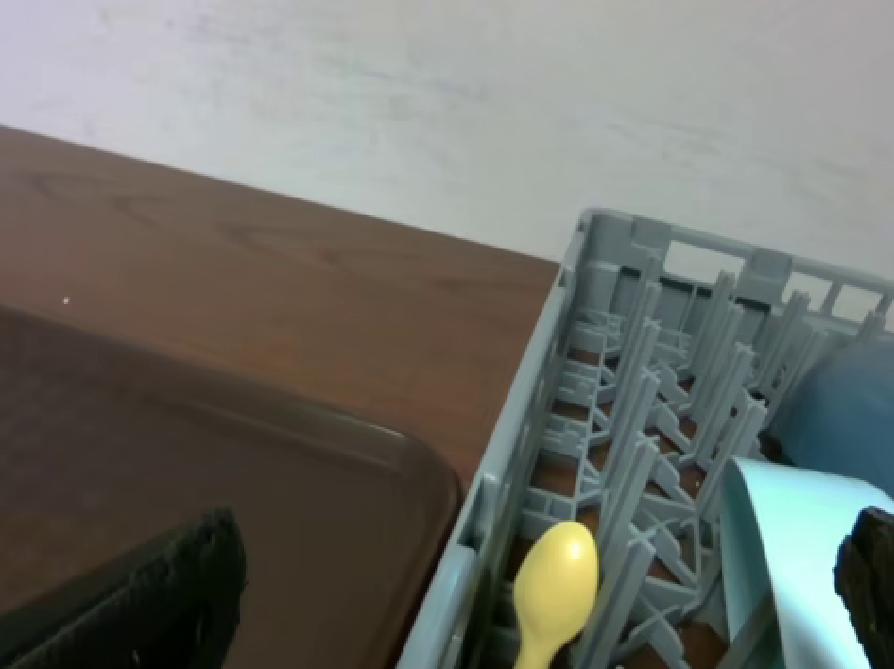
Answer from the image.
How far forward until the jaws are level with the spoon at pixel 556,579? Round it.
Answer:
approximately 0.11 m
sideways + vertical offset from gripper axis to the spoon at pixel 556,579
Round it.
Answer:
right by 0.01 m, down by 0.12 m
